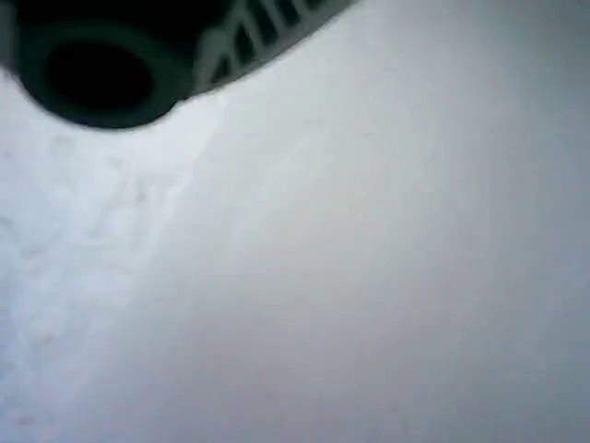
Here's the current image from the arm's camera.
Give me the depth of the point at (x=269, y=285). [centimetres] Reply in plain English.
In camera coordinates, the point at (x=269, y=285) has a depth of 22.5 centimeters.
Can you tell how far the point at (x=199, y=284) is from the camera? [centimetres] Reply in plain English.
The camera sees the point at (x=199, y=284) at a depth of 21.9 centimeters.
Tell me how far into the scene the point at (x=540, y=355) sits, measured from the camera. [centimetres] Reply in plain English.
Relative to the camera, the point at (x=540, y=355) sits at a depth of 24.9 centimeters.
